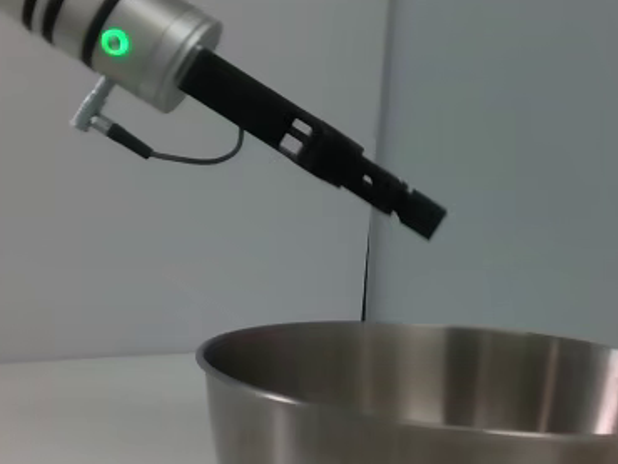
Q1. Distance from camera: which is greater, point x=598, y=418 or point x=122, y=297?
A1. Point x=122, y=297.

Q2. Distance from camera: which is greater, point x=578, y=262 or point x=430, y=409?
A2. Point x=578, y=262.

Q3. Give me the depth of point x=129, y=204. Measure in millimetres.
A3. 911 mm.

Q4. Camera distance of point x=62, y=124 (millimetres)?
A4. 875 mm.

Q5. Where along the depth axis is point x=197, y=257, counting from the camera (millimetres)?
A5. 949 mm.

Q6. I want to know how far point x=62, y=124 is from point x=129, y=204. Measure in millimetres.
A6. 90 mm.

Q7. how far is it point x=430, y=409 to point x=598, y=418
Measure in millimetres.
A7. 87 mm.

